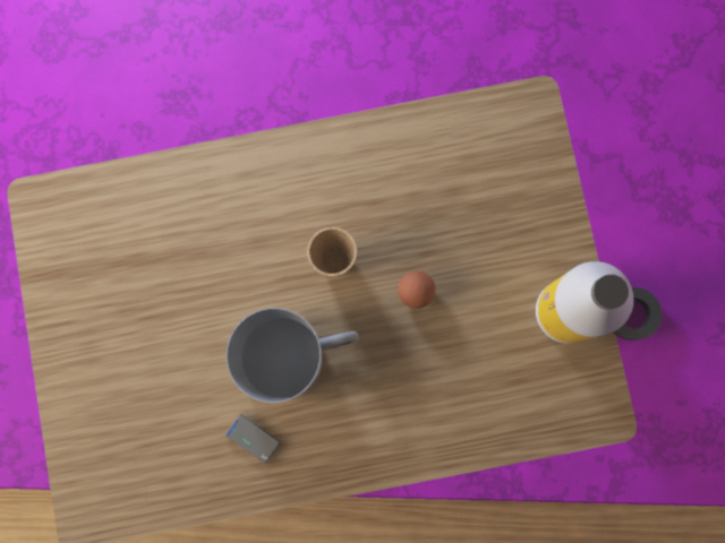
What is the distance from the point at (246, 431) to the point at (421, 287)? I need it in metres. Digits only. 0.238
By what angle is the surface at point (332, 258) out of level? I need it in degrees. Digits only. 1
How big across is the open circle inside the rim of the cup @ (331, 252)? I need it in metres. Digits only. 0.046
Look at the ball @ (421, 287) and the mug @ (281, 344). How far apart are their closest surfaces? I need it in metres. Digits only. 0.060
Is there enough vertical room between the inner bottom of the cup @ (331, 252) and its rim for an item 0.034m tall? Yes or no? yes
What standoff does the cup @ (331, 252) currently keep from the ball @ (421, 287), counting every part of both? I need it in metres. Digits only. 0.054
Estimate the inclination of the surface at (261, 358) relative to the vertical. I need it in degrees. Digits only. 90
